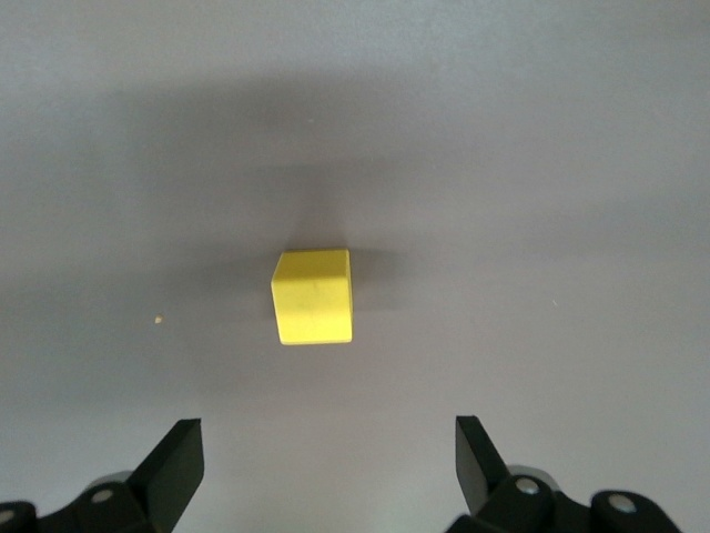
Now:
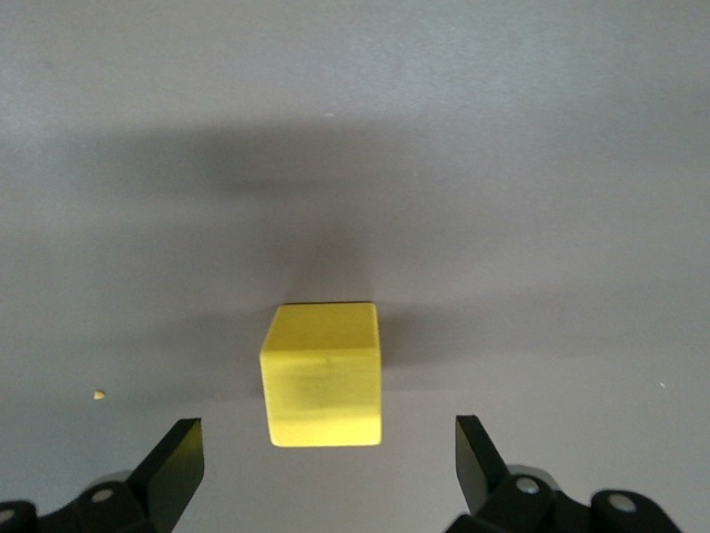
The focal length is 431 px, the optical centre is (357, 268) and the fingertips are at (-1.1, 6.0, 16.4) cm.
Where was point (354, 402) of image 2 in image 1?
[333, 313]
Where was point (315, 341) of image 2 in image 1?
[307, 271]
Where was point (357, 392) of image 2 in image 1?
[335, 307]
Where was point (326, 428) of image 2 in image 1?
[316, 331]
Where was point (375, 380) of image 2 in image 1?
[346, 298]
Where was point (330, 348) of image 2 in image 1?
[317, 276]
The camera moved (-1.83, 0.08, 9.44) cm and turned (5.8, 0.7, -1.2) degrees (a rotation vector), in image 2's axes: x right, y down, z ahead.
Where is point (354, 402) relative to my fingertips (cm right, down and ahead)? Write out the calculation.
Same point in image 1: (333, 313)
Lens distortion: small
With the camera's turn undone = (333, 313) rotated by (-5.8, -0.7, 1.2) degrees = (326, 357)
Parallax in y = 357 - 402 = -45 px
Pixels from centre = 357 - 268 = 89 px
Depth = (focal length * move down - pixels from centre * move ahead) / parallax = (431 * 0.08 - 89 * 9.44) / (-45) = (34.48 - 840.16) / (-45) = -805.68 / (-45) = 17.9 cm
Right of the camera = (x - centre x) * depth / focal length = (354 - 357) * 17.9 / 431 = -0.1 cm
Down from the camera = (y - centre y) * depth / focal length = (402 - 268) * 17.9 / 431 = 5.6 cm
Offset = (right, down, depth) - fingertips = (-0.1, 5.6, 17.9) - (-1.1, 6.0, 16.4) = (1.0, -0.4, 1.5) cm
Is that point where the fingertips would close? no
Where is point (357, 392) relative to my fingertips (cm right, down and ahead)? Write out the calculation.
Same point in image 1: (335, 307)
Lens distortion: small
With the camera's turn undone = (335, 307) rotated by (-5.8, -0.7, 1.2) degrees = (328, 351)
Parallax in y = 351 - 392 = -41 px
Pixels from centre = 351 - 268 = 83 px
Depth = (focal length * move down - pixels from centre * move ahead) / parallax = (431 * 0.08 - 83 * 9.44) / (-41) = (34.48 - 783.52) / (-41) = -749.04 / (-41) = 18.3 cm
Right of the camera = (x - centre x) * depth / focal length = (357 - 357) * 18.3 / 431 = 0.0 cm
Down from the camera = (y - centre y) * depth / focal length = (392 - 268) * 18.3 / 431 = 5.3 cm
Offset = (right, down, depth) - fingertips = (0.0, 5.3, 18.3) - (-1.1, 6.0, 16.4) = (1.1, -0.7, 1.9) cm
Is that point where the fingertips would close? no
